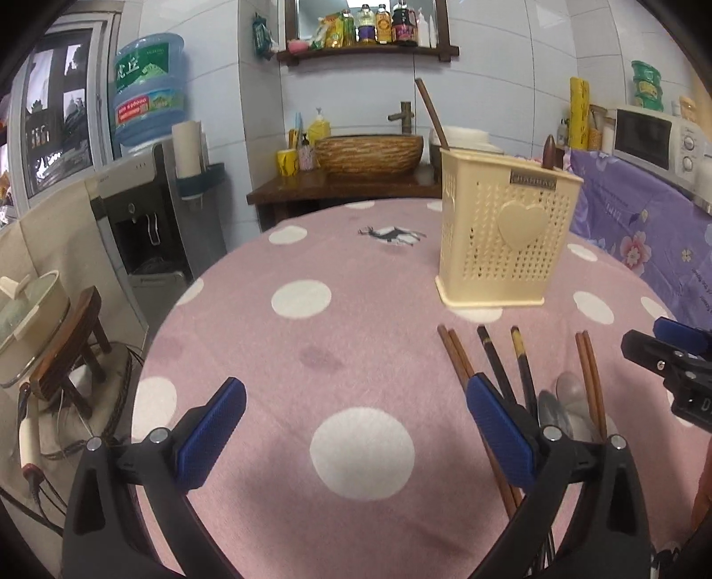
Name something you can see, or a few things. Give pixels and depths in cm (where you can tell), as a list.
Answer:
- utensils (525,379): 19.0 cm
- water dispenser (142,209)
- woven basin (369,153): 73.0 cm
- stool (68,347)

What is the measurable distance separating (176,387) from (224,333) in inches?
3.10

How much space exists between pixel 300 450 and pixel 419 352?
12.8 cm

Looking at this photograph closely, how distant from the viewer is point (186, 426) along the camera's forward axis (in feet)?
0.222

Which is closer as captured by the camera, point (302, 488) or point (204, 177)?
point (302, 488)

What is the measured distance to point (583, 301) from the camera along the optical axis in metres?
0.269

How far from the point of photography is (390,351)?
23.4 cm

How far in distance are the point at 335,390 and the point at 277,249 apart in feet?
0.918

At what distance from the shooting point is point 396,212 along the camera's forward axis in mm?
529

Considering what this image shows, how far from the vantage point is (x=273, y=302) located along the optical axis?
0.987 ft

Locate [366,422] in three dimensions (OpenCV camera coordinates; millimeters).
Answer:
(7, 87, 179)

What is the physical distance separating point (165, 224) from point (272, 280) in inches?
23.04

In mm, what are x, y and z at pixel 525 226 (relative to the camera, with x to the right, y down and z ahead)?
(158, -69, 213)

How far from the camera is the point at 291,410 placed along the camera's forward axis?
0.618 feet

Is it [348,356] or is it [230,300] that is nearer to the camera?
[348,356]

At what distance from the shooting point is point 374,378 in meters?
0.210

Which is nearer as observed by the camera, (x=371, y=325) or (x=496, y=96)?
(x=371, y=325)

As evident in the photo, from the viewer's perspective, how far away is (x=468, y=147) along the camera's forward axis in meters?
0.630
